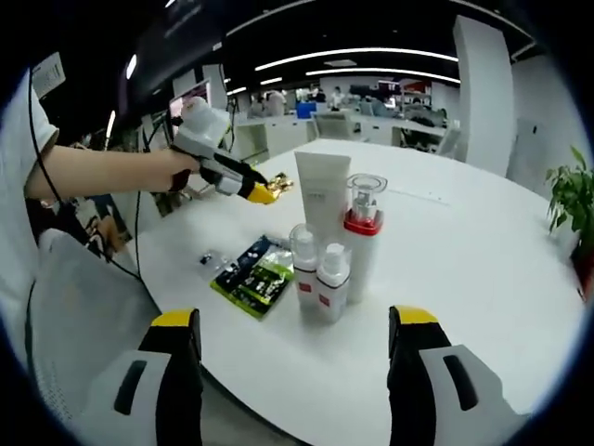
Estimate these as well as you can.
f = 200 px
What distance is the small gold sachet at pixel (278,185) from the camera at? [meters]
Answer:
0.340 m.
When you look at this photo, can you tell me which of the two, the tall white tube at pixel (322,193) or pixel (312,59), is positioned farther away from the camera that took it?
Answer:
Pixel (312,59).
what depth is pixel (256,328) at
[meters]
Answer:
0.233 m.
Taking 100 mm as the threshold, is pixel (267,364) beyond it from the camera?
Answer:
Yep.
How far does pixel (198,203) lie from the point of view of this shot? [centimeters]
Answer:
58.3 cm.
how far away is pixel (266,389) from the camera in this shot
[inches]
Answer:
6.3 in.
